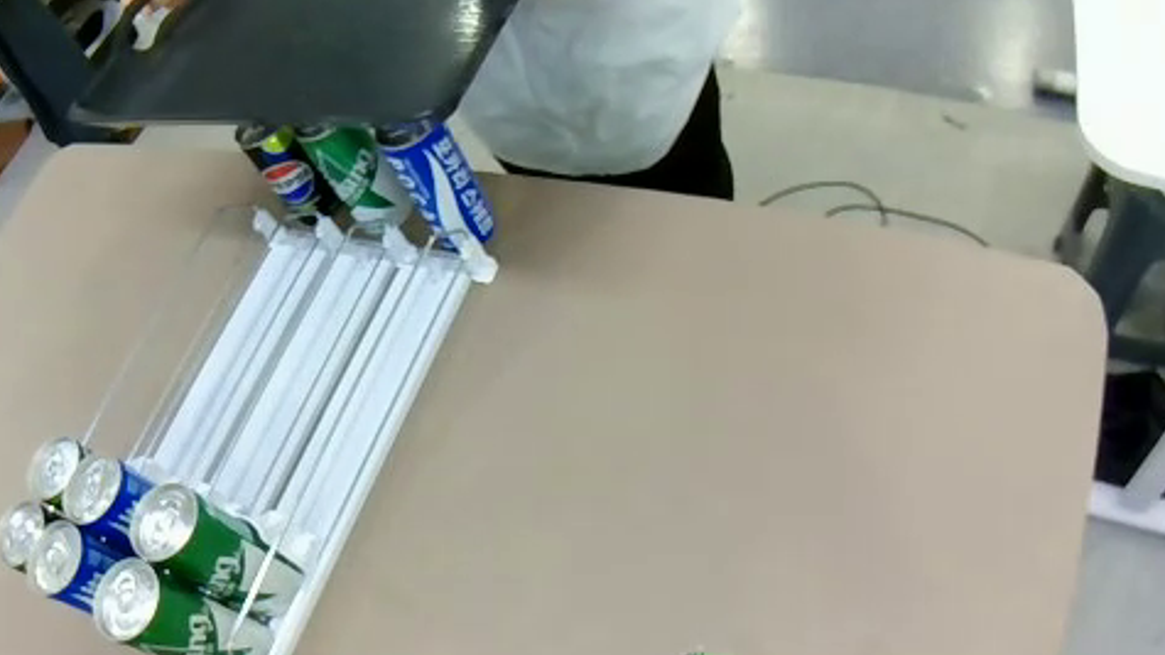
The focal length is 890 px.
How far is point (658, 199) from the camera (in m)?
0.67
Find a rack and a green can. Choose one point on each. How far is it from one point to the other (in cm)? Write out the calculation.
Rack: pixel (288, 366), depth ~ 73.0 cm
Green can: pixel (204, 548), depth ~ 52.6 cm
Difference in the image plane ~ 11.9 cm
Depth difference = 73.0 - 52.6 = 20.4 cm
Distance = sqrt(difference in the image plane**2 + depth difference**2) = sqrt(11.9**2 + 20.4**2) = 23.6 cm
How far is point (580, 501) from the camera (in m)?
0.59
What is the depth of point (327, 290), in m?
0.75
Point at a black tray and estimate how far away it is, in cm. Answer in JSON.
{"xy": [347, 8], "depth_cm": 58.7}
